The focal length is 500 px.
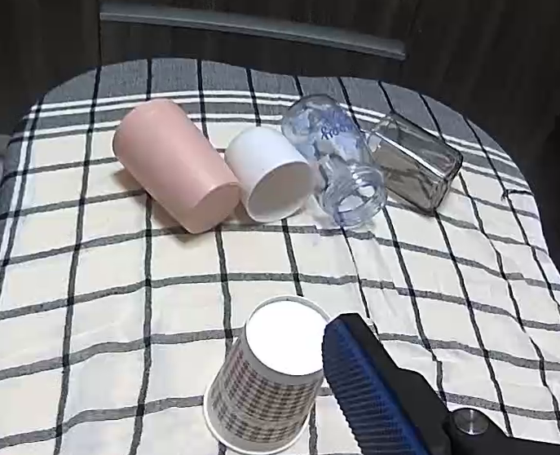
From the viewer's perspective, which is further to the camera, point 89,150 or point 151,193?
point 89,150

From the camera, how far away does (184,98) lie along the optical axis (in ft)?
1.802

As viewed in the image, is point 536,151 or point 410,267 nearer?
point 410,267

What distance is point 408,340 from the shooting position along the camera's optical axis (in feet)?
1.264

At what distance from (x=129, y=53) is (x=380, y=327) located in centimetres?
73.2

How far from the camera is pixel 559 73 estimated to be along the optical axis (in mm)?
933

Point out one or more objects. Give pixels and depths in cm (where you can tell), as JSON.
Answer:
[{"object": "smoky square glass jar", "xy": [416, 162]}, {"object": "checked paper cup", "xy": [266, 378], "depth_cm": 25.1}, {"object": "clear plastic bottle", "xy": [335, 162]}, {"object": "white cup", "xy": [270, 174], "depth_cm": 40.3}, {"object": "pink cup", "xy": [176, 166], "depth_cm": 38.7}, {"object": "black-and-white checked cloth", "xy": [152, 284], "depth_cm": 37.1}]

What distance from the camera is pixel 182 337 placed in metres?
0.346

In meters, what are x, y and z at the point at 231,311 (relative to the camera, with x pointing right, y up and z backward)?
(-0.035, -0.063, -0.373)

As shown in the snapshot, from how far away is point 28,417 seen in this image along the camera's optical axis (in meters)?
0.275

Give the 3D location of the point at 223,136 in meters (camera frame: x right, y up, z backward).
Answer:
(-0.058, 0.094, -0.515)

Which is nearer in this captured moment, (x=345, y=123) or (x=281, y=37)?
(x=345, y=123)

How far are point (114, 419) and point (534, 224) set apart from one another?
0.473 metres

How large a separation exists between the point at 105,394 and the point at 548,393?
14.06 inches

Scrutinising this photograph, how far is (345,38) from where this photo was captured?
88.4 cm

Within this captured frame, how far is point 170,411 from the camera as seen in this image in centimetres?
30.6

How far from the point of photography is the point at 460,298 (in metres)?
0.429

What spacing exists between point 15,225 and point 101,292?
0.103 m
